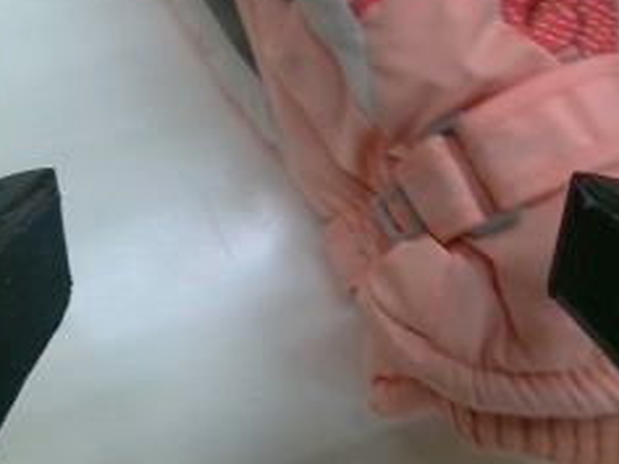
Camera distance of the small metal buckle at (399, 213)? No need to be exact. 5 inches.
What's the depth to the spot at (69, 137)? No need to be exact. 7 inches.
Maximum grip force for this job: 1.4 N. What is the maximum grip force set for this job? The maximum grip force is 1.4 N.
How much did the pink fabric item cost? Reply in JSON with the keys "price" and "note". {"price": null, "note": "The price can't be told from the photo."}
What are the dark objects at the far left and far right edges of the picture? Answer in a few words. The gripper's fingers
Tell me the distance from the viewpoint to the spot at (515, 129). No need to be exact. 4 inches.
Which is closest to the camera between the spot at (423, 116) and the spot at (53, 124)? The spot at (423, 116).
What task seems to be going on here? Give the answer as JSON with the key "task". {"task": "handling a piece of clothing or similar fabric item laid on a pale surface, perhaps to pick it up or fold it"}
